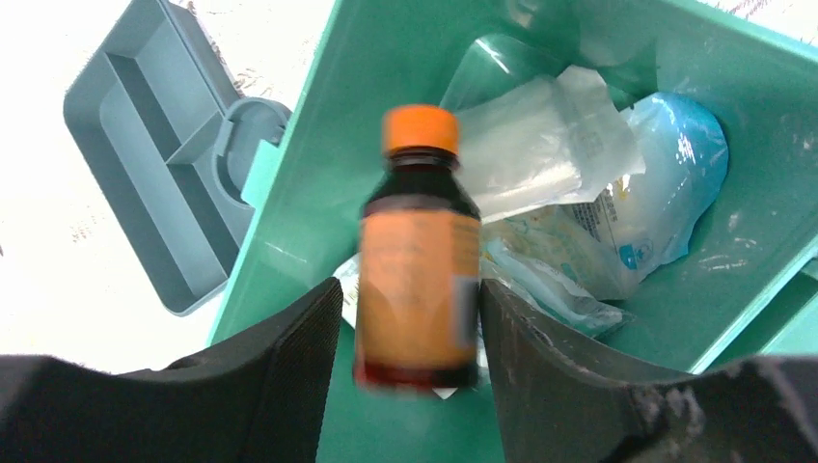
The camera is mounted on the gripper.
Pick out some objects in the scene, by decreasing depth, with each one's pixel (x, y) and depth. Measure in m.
gray plastic tray: [156, 118], 0.336 m
blue plastic package: [648, 219], 0.197 m
clear plastic package: [534, 134], 0.187 m
green plastic bin: [373, 57], 0.169 m

